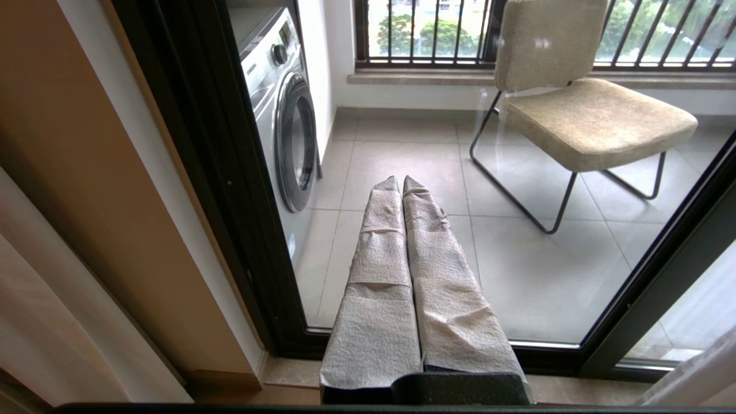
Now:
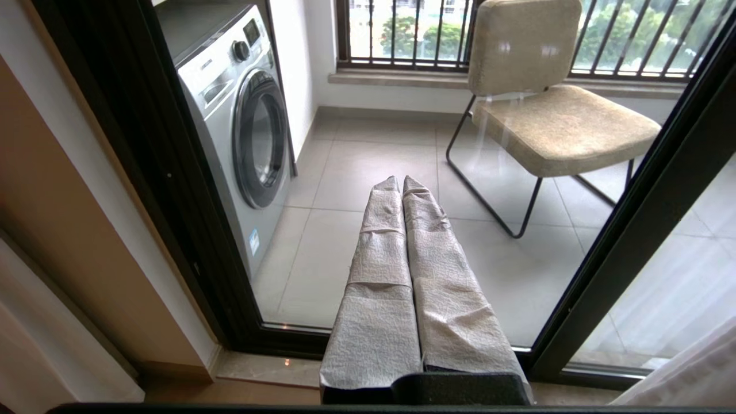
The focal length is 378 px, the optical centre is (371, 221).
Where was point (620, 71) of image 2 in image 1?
[641, 63]
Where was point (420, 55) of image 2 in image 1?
[439, 53]
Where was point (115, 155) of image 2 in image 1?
[182, 164]
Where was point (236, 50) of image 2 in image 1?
[275, 53]
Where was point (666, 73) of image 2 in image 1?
[688, 63]
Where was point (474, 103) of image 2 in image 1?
[500, 99]
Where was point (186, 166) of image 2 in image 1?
[248, 173]
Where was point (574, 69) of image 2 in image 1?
[595, 62]
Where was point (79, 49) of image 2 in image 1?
[157, 58]
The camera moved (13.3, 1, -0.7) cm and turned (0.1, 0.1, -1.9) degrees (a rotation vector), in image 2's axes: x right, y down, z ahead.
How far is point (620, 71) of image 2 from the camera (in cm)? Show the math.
Same point in image 1: (641, 63)
Lens distortion: small
Corrected for the turn = (641, 63) rotated by (-0.1, -0.1, 1.9) degrees = (645, 73)
Shift in x = 645 - 620 = 25 px
Pixels from centre = 645 - 371 = 274 px
Depth = (focal length × move right - pixels from centre × move ahead) / shift = (378 × 13.3 - 274 × (-0.7)) / 25 = (5027.4 - (-191.8)) / 25 = 5219.2 / 25 = 208.8 cm
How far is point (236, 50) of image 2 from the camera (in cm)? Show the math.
Same point in image 1: (275, 53)
Lens distortion: small
Corrected for the turn = (275, 53) rotated by (-0.1, -0.1, 1.9) degrees = (280, 51)
Shift in x = 280 - 236 = 44 px
Pixels from centre = 280 - 371 = -91 px
Depth = (focal length × move right - pixels from centre × move ahead) / shift = (378 × 13.3 - (-91) × (-0.7)) / 44 = (5027.4 - 63.7) / 44 = 4963.7 / 44 = 112.8 cm
